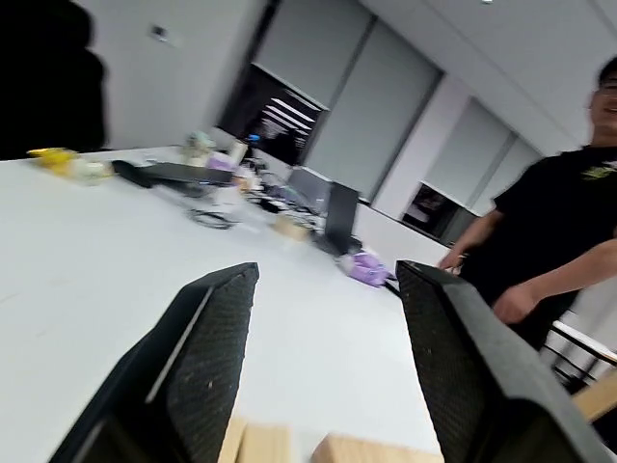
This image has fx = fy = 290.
which farther the spot at x=294, y=353 vs the spot at x=365, y=430:
the spot at x=294, y=353
the spot at x=370, y=449 depth estimate:
24 centimeters
the spot at x=20, y=389 rearward offset from the spot at x=218, y=326:
10 centimeters
deeper of the spot at x=54, y=244 and the spot at x=167, y=206:
the spot at x=167, y=206
